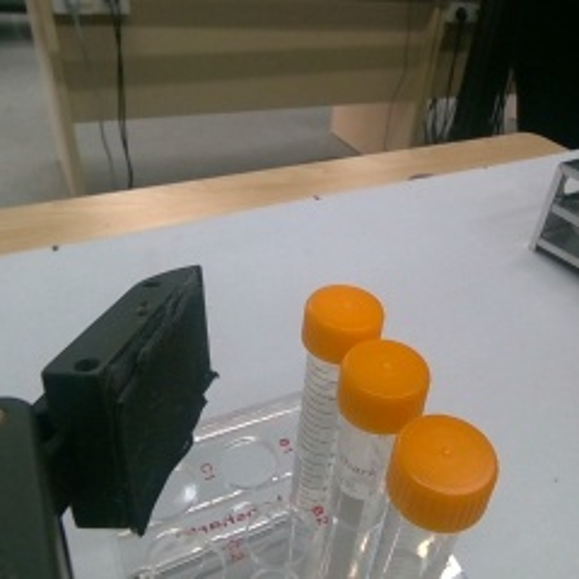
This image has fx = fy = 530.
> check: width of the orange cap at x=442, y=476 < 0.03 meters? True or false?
true
